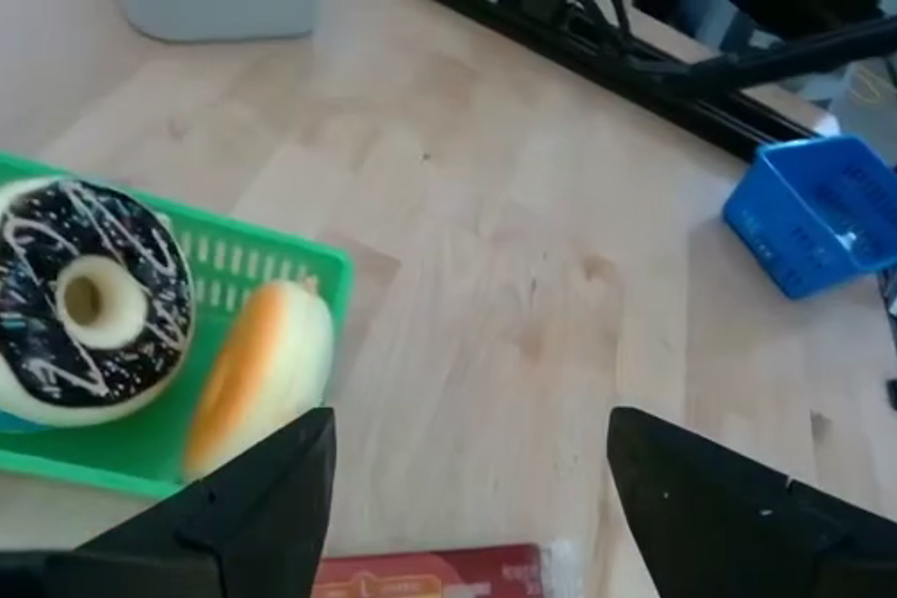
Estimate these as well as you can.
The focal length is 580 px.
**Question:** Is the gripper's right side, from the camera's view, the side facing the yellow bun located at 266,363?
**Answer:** no

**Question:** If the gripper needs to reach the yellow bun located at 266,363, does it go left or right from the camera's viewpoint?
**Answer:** left

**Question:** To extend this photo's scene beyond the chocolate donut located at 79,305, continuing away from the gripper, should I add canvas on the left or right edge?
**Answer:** left

